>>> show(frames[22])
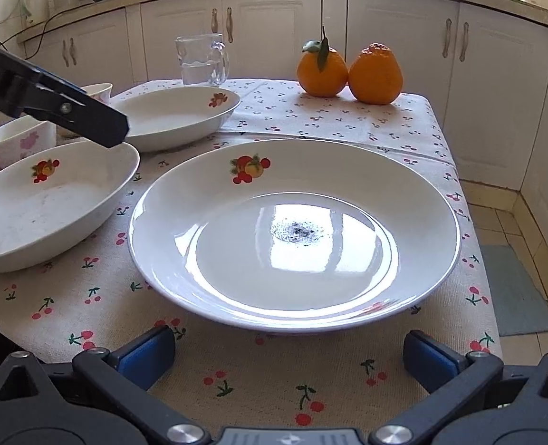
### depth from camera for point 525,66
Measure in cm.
Approx. 91.9 centimeters.

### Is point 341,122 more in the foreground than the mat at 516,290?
Yes.

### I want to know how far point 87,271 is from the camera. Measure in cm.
Approx. 19.7 centimeters.

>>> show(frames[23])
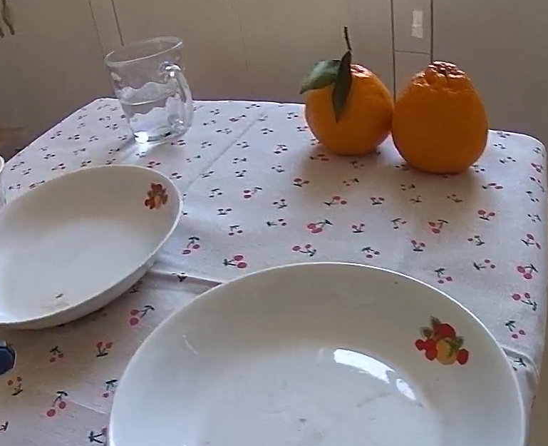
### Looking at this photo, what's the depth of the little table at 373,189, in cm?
Approx. 42.5 centimeters.

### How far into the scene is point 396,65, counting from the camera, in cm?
Approx. 116.2 centimeters.

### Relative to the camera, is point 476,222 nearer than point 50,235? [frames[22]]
No.

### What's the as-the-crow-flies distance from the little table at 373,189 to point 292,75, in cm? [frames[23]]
Approx. 92.7 centimeters.

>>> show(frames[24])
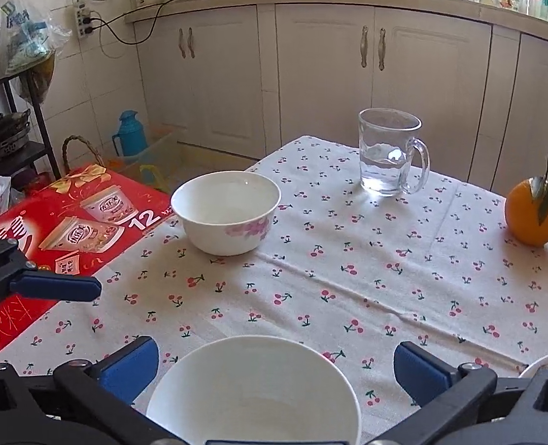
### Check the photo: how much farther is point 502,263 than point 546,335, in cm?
Approx. 8.6 centimeters.

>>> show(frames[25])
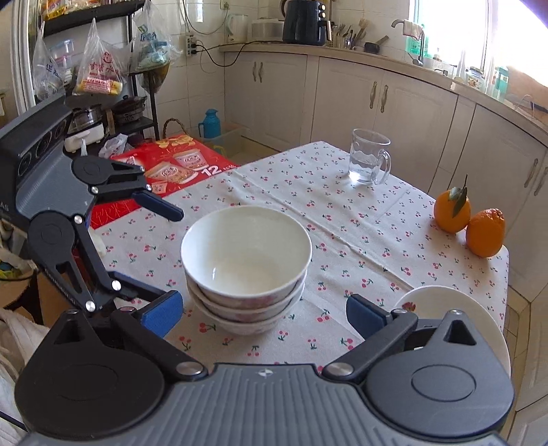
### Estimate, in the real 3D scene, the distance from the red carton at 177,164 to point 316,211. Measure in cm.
Approx. 36.3 centimeters.

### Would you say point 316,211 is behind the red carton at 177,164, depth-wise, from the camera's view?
No.

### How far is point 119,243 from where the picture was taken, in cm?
Approx. 33.4 centimeters.

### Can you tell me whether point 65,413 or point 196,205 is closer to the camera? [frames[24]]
Point 65,413.

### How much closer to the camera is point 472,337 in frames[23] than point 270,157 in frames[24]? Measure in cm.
33.4 centimeters.

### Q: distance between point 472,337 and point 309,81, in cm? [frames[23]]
Approx. 25.5 centimeters.

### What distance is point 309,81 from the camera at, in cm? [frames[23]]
Approx. 41.6 centimeters.

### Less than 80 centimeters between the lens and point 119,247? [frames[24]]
Yes.

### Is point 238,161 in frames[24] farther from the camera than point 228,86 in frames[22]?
Yes.

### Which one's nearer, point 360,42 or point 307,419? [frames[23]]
Point 307,419.

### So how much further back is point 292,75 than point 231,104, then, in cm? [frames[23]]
Approx. 67.8 centimeters.

